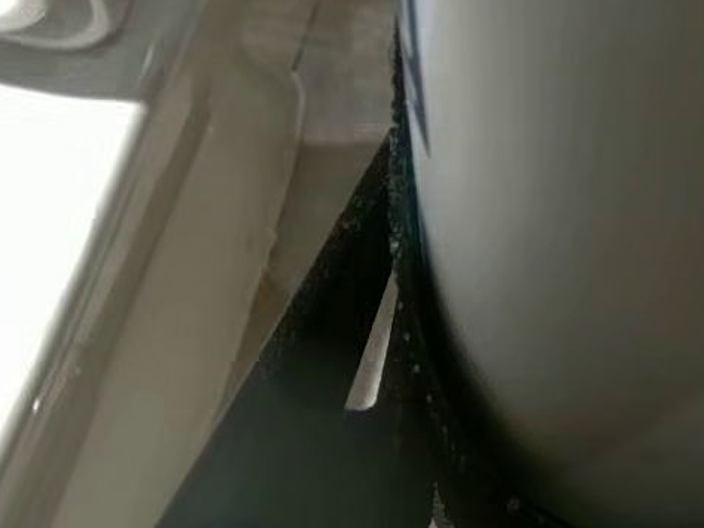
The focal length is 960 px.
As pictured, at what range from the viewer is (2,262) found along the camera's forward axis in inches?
9.04

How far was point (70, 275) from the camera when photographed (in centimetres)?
23.0

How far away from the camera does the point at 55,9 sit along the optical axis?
200 millimetres

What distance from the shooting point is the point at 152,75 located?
0.236 m

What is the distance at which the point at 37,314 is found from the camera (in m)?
0.228

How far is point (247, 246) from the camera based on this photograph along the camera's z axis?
2.092 ft

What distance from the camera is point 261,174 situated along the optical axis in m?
0.648
